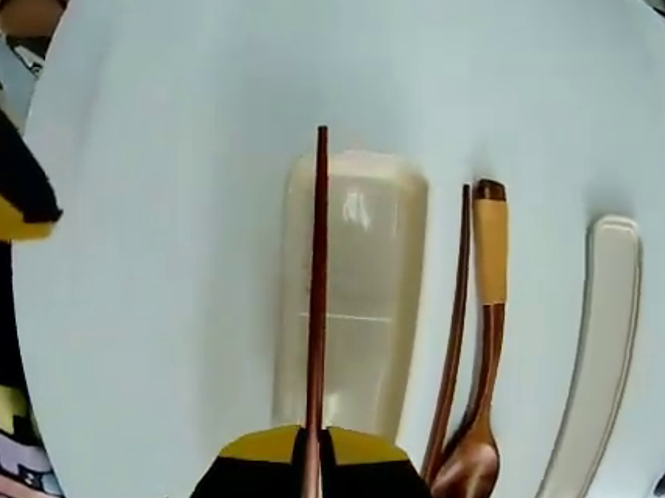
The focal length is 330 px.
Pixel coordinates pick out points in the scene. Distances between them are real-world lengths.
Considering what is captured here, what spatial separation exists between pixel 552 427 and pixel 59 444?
323 millimetres

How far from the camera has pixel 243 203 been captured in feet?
0.45

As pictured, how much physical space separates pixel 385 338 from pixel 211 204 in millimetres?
97

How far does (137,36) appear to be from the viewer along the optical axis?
5.39 inches

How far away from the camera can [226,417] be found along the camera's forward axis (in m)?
0.14

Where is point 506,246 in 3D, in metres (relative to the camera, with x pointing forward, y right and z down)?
(0.134, 0.079, -0.002)

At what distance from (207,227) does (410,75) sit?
119 mm

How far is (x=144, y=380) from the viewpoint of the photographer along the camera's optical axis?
13.7 centimetres

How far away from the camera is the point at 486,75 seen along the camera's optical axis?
141 mm

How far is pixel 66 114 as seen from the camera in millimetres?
136

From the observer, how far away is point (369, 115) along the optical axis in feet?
0.46

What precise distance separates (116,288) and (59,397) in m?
0.10

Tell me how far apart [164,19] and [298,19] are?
3.14 inches

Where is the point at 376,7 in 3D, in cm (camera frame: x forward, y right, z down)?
(13.9, 2.5, -13.0)

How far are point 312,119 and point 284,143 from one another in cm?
1.7

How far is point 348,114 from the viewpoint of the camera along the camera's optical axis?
13.9 cm

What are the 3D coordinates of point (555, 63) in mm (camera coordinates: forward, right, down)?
(141, 136, -116)

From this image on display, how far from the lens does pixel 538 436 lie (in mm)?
142
